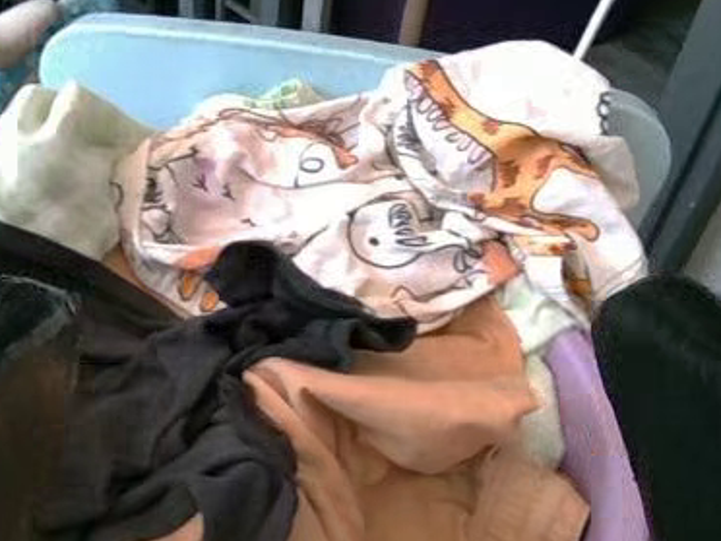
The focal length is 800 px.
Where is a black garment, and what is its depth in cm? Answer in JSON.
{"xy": [167, 445], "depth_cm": 30.7}
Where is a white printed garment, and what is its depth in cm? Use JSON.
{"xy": [394, 190], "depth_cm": 42.0}
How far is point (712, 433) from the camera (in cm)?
7.7
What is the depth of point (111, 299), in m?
0.408
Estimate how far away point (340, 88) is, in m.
0.469
